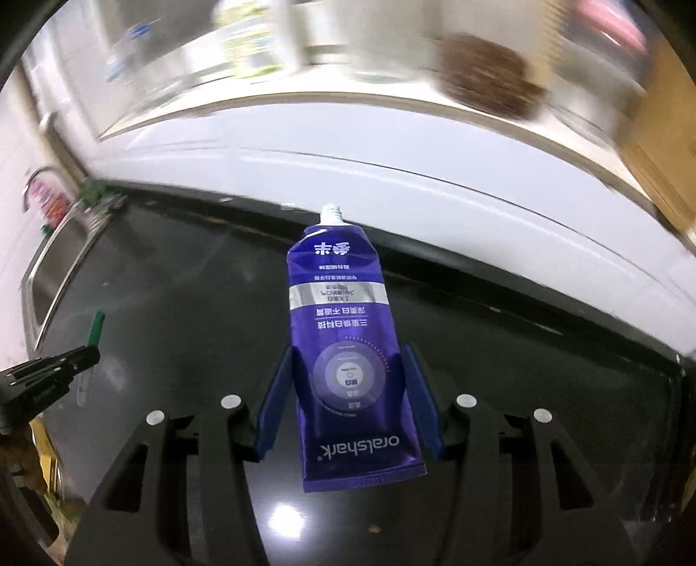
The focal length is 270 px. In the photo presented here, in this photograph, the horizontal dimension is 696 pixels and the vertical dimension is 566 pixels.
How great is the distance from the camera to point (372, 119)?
0.17 metres

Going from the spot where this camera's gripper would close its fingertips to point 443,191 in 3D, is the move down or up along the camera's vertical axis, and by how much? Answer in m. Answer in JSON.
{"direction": "up", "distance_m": 0.111}

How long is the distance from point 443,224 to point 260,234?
0.22 meters

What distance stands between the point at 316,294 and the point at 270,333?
0.15m

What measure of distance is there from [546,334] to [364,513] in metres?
0.24

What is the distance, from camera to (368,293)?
0.13 metres

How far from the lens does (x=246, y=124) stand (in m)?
0.20

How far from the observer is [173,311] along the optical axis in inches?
10.88

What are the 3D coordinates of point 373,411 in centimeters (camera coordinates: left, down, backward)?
(-1.0, 5.2, -10.3)

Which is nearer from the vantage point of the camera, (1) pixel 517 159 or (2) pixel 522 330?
(1) pixel 517 159

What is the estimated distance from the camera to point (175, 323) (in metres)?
0.27

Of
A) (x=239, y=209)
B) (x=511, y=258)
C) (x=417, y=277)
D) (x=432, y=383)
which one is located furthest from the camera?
(x=239, y=209)

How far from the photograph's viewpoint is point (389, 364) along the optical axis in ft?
0.38

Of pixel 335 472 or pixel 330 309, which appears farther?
pixel 330 309

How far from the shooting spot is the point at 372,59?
13.8 cm

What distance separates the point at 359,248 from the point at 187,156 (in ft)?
0.96

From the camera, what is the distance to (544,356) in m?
0.21

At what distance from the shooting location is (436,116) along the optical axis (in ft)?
0.49

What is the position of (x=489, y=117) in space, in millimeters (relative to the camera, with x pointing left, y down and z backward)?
(-93, -112, -132)

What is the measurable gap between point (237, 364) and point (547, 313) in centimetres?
31.1

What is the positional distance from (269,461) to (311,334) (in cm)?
15.8

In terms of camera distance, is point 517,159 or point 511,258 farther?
point 511,258

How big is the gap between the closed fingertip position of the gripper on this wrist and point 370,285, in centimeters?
3.8

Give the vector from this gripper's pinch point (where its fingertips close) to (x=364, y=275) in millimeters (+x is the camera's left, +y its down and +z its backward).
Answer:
(-7, -42, -5)

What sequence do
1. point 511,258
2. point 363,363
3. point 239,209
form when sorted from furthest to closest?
point 239,209
point 511,258
point 363,363

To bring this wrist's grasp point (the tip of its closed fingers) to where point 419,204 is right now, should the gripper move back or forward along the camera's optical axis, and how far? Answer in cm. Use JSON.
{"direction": "forward", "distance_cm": 7.9}

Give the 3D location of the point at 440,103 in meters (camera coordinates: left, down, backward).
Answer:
(-0.061, -0.121, -0.139)
